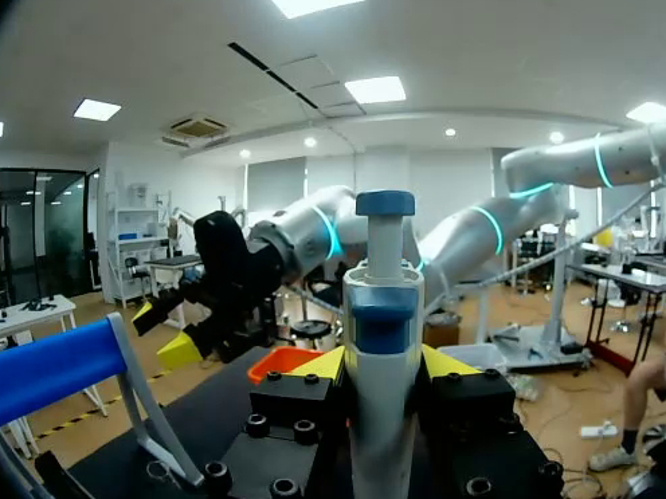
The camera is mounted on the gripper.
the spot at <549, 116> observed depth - 8.7 ft.
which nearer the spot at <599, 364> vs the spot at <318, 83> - The spot at <599, 364>.
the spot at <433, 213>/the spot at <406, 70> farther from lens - The spot at <433, 213>.
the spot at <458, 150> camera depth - 15.3 ft.
